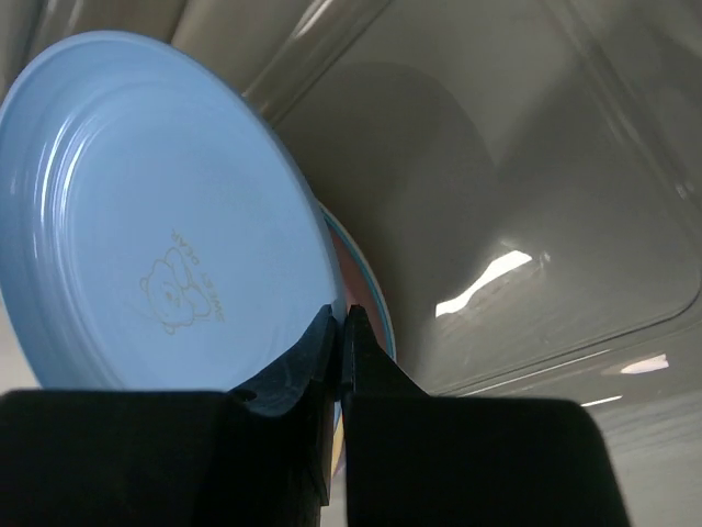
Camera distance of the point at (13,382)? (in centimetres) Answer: 50.6
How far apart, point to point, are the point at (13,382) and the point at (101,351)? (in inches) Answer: 16.2
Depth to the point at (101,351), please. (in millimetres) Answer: 220
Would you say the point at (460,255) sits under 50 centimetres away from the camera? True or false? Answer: True.
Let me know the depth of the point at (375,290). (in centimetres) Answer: 20.9
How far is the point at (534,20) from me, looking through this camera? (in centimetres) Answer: 16.1
